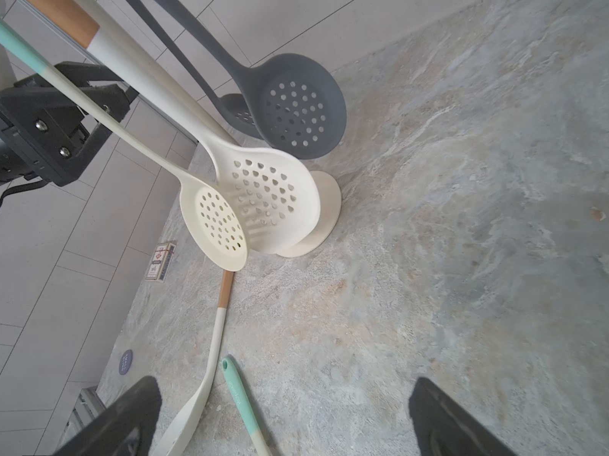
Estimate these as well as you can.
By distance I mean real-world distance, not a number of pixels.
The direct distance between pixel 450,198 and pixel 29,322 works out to 85 centimeters.
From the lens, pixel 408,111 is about 38 centimeters away.
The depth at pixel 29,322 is 52 centimeters.
